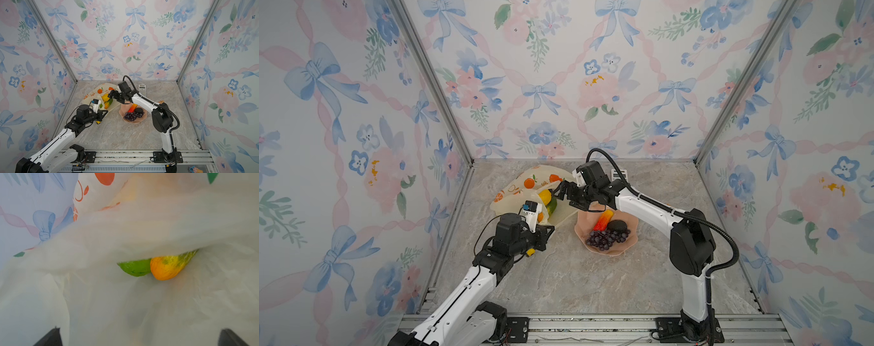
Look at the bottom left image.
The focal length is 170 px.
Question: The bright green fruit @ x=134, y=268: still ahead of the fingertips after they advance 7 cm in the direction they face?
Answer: yes

